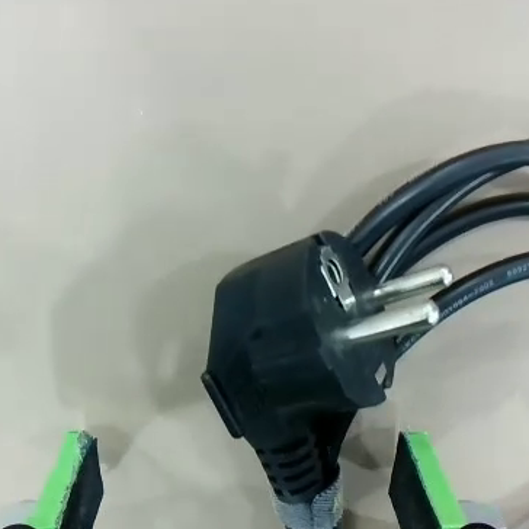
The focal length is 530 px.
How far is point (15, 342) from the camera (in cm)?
14.5
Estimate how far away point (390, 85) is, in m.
0.122
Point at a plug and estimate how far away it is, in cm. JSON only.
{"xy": [305, 327], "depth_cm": 9.7}
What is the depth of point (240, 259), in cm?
13.7
